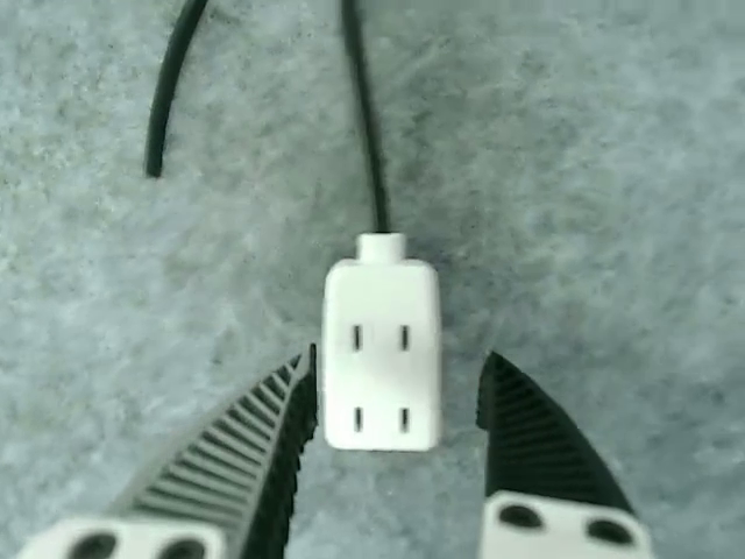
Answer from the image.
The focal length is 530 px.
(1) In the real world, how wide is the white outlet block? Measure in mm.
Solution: 28
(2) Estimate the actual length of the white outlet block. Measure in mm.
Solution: 51
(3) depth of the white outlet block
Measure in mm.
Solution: 123
